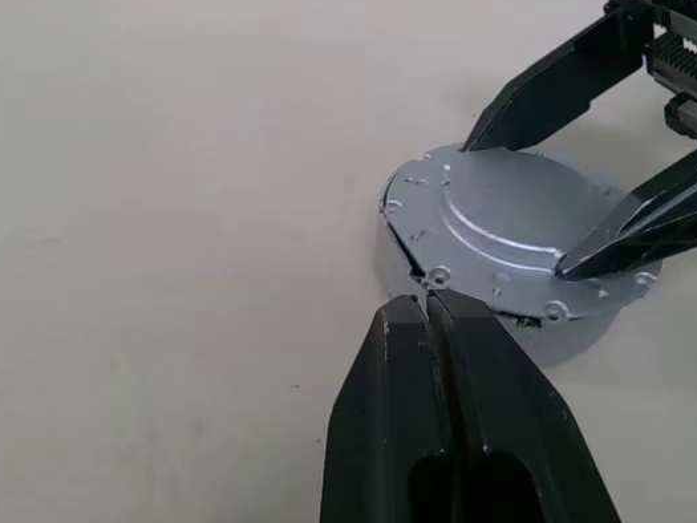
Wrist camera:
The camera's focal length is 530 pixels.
Query: 26cm — is the spot at pixel x=120, y=451 closer than that to the camera?
Result: Yes.
Query: ok so the spot at pixel x=461, y=422 and the spot at pixel x=478, y=141, which one is further away from the camera in this shot
Result: The spot at pixel x=478, y=141.
Query: Which is further into the scene, the spot at pixel x=526, y=207 or the spot at pixel x=677, y=239?
Result: The spot at pixel x=526, y=207.
Query: Depth of the spot at pixel x=619, y=283 from the viewer?
Result: 15.0cm.
Query: camera to the spot at pixel x=683, y=32 distance pls
Result: 15.1cm.
Query: Compute the norm of the vector from the spot at pixel x=478, y=141 to the spot at pixel x=677, y=239.
Result: 7.6cm.
Query: How far does the spot at pixel x=120, y=451 sit from the spot at pixel x=461, y=422?
Result: 11.3cm.
